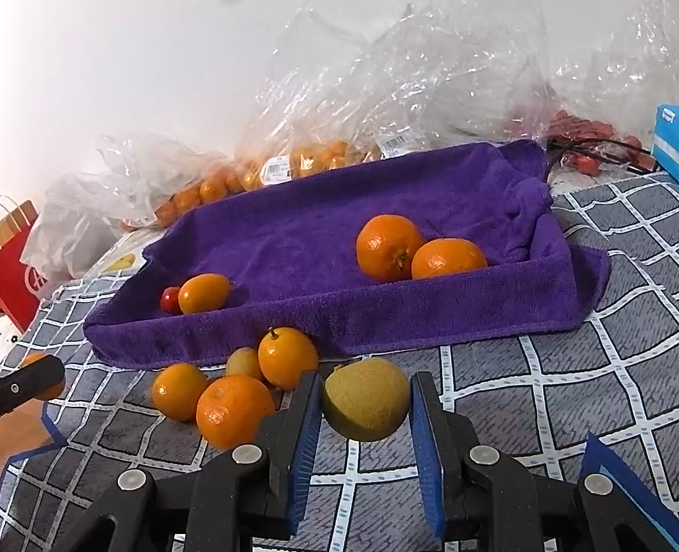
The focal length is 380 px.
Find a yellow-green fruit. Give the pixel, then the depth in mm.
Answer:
(366, 406), 105 mm

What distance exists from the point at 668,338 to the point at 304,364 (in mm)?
183

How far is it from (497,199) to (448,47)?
173mm

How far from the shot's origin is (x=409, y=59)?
356mm

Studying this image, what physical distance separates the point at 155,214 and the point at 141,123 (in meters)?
0.228

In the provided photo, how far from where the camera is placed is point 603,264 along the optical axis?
0.181 m

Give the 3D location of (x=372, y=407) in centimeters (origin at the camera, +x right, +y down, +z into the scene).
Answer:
(0.9, 3.8, 10.5)

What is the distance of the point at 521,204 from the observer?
0.219 meters

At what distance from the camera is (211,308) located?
26.5 cm

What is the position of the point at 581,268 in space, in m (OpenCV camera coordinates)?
(0.142, -0.005, 0.192)

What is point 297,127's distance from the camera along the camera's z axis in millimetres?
456

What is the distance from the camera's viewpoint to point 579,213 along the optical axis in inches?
9.86

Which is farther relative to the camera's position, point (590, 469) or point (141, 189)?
point (141, 189)

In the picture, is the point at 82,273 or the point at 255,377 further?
the point at 82,273

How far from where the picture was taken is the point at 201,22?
45.8cm

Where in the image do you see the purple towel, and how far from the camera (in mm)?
[296,235], 344 mm

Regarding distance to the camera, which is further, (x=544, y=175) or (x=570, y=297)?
(x=544, y=175)

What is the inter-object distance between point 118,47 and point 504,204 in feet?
2.170

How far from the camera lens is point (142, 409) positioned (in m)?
0.215
